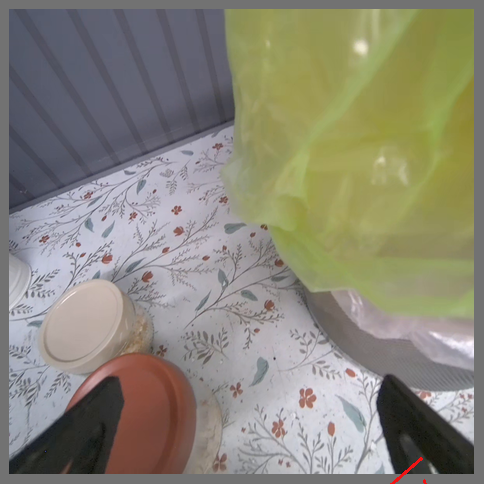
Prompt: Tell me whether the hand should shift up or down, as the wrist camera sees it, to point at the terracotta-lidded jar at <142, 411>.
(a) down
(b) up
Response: (a) down

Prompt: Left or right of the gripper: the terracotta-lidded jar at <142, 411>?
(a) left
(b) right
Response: (a) left

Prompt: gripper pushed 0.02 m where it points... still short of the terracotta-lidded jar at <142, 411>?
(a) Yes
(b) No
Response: (a) Yes

